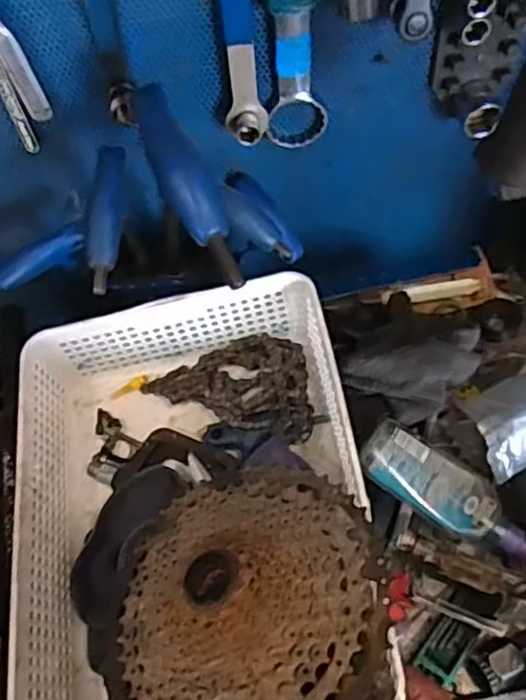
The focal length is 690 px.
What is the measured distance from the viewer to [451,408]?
66.8 centimetres

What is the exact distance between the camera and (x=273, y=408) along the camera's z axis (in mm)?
556

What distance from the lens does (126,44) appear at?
19.13 inches

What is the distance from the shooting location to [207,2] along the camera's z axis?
1.563 ft

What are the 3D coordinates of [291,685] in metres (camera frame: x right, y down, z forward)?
(0.016, 0.186, 0.382)

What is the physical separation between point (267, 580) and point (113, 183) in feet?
0.91

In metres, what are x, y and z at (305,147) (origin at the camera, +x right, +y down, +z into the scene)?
(0.036, -0.174, 0.587)

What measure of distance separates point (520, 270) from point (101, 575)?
531mm

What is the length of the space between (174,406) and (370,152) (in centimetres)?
28.6

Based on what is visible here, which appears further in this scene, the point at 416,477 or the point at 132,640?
the point at 416,477

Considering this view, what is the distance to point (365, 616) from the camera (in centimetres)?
39.5

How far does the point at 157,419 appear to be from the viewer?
600mm

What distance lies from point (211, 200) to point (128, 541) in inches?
9.78

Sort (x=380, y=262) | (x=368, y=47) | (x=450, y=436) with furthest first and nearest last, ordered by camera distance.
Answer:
1. (x=380, y=262)
2. (x=450, y=436)
3. (x=368, y=47)

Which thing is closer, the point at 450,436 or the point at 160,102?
the point at 160,102

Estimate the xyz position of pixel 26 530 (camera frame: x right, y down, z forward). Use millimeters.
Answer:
(-169, 129, 488)

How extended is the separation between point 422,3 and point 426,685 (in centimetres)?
45.9

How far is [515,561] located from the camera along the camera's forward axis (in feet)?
1.92

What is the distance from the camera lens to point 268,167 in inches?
23.66

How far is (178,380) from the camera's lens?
60.2cm

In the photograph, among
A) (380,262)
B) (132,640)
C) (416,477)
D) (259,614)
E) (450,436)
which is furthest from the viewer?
(380,262)

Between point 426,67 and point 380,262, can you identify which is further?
point 380,262

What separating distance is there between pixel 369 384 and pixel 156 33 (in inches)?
13.00
